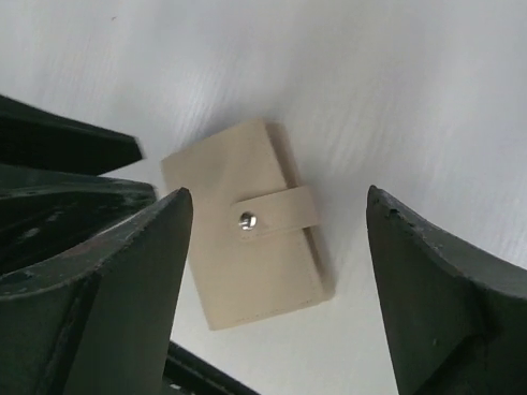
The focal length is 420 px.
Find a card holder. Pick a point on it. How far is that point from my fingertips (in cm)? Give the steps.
Where the fingertips would meet: pixel (279, 198), depth ≈ 14.9 cm
Card holder: pixel (258, 282), depth ≈ 22.8 cm
Ahead = object depth − fingertip depth = 22.8 − 14.9 = 7.9 cm
Right of the fingertips ≈ -1.3 cm
Down from the fingertips ≈ 5.7 cm
Distance = √(ahead² + right² + down²) = √(7.9² + (-1.3)² + 5.7²) = 9.8 cm
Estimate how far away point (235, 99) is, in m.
0.255
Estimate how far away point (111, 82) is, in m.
0.284
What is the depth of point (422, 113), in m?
0.220
